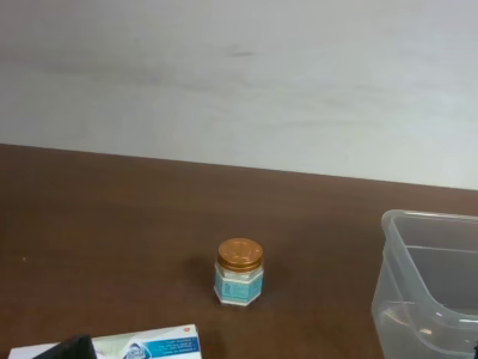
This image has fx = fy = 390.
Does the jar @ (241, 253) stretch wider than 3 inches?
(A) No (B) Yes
(A)
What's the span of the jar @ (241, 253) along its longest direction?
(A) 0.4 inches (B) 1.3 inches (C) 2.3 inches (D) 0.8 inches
(C)
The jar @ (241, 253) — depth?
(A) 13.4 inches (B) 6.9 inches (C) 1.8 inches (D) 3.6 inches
(A)
